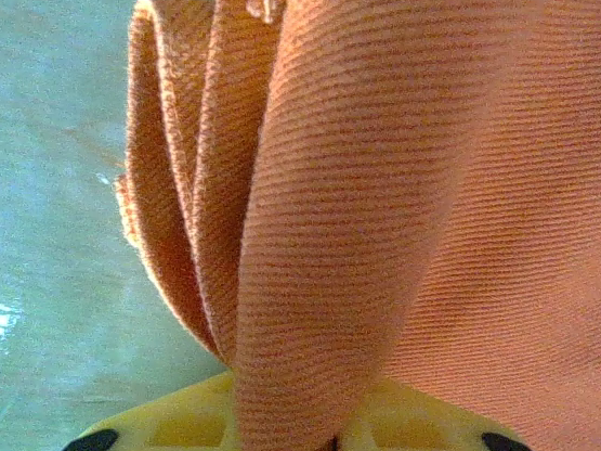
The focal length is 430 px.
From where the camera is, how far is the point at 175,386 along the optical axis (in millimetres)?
95

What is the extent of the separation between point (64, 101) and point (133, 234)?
2.6 cm

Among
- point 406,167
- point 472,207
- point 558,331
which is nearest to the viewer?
point 406,167

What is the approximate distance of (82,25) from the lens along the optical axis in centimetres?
7.2

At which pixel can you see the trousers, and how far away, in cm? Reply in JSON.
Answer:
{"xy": [314, 240], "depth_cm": 5.8}

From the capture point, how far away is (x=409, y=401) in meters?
0.072

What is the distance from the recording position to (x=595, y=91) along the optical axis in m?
0.080

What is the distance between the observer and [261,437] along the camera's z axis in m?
0.059

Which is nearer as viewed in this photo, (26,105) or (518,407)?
(26,105)

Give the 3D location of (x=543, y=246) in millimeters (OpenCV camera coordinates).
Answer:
(52, 5, 92)

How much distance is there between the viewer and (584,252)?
0.097 meters

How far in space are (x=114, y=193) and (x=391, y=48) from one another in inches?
2.22

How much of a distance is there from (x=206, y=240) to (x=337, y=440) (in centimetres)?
3.7

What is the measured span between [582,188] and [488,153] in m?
0.024

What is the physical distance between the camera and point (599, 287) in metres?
0.106

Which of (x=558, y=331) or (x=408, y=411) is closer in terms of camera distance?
(x=408, y=411)

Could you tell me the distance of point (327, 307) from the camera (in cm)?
6.1

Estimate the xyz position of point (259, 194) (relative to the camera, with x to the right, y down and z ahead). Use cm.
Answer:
(-0.6, -0.4, 5.9)
